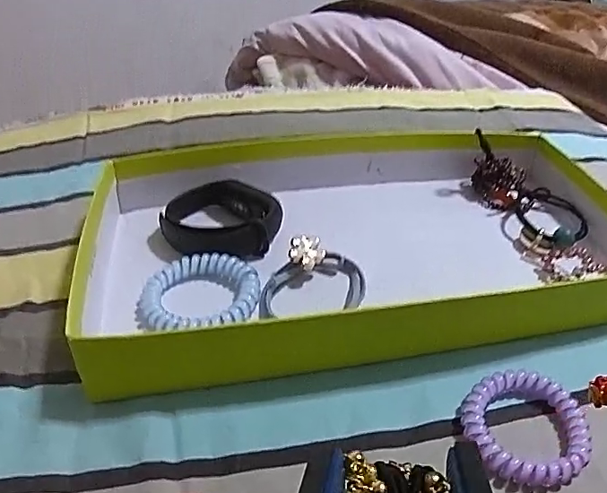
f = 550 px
does the camera sit more than 0.087 m from the green tray located at (316,348)
=> Yes.
i need the depth for pixel (203,289)
I need it in m.
=> 0.258 m.
Give me the depth of pixel (143,138). I need it in m.
=> 0.407 m.
Please report the distance between the lens and pixel (18,107). I need it in m.
=> 1.146 m.
